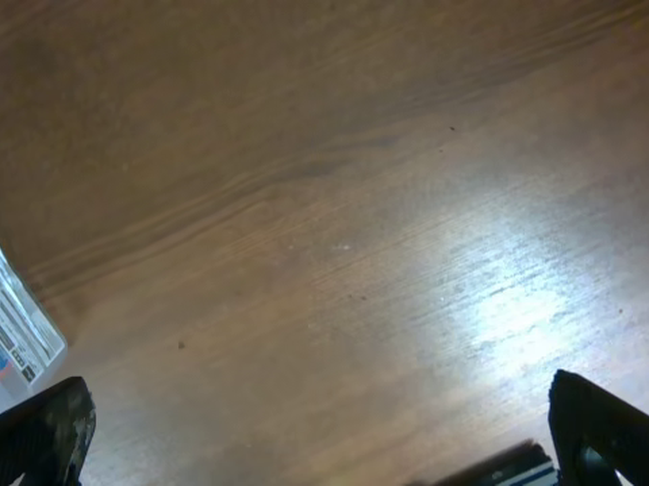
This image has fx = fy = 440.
[request] Which of these two is further from the camera: the spot at pixel (402, 58), the spot at pixel (394, 424)?
[reply] The farther one is the spot at pixel (394, 424).
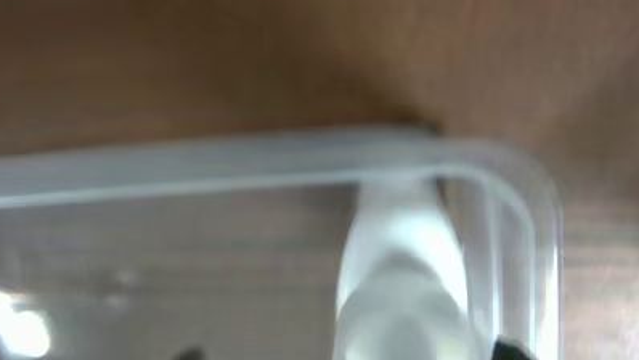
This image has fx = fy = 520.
[request] Which of these two is further from the camera: the spot at pixel (240, 233), the spot at pixel (407, 18)?
[reply] The farther one is the spot at pixel (240, 233).
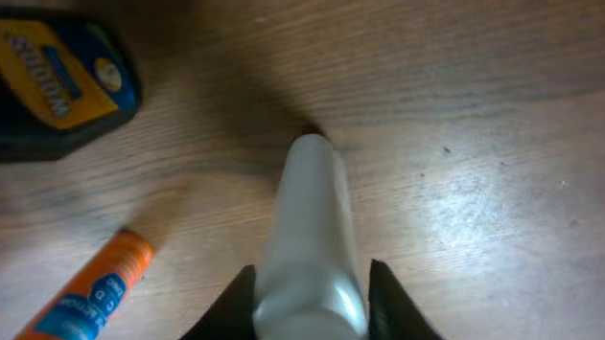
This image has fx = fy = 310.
[request] Which of these two is further from the camera: the spot at pixel (413, 253), the spot at pixel (291, 148)?
[reply] The farther one is the spot at pixel (413, 253).
